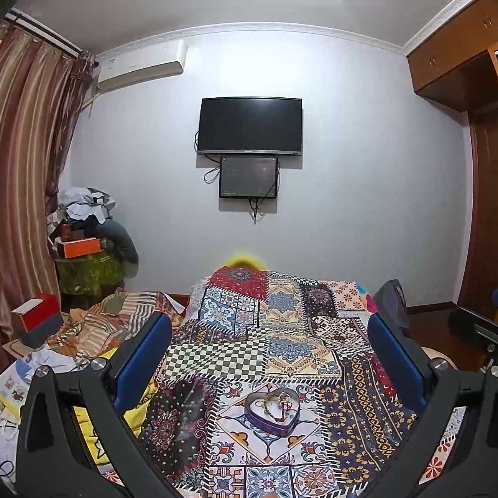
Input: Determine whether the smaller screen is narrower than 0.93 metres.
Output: yes
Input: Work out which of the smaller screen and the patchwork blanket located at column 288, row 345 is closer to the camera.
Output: patchwork blanket
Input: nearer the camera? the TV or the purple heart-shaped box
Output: purple heart-shaped box
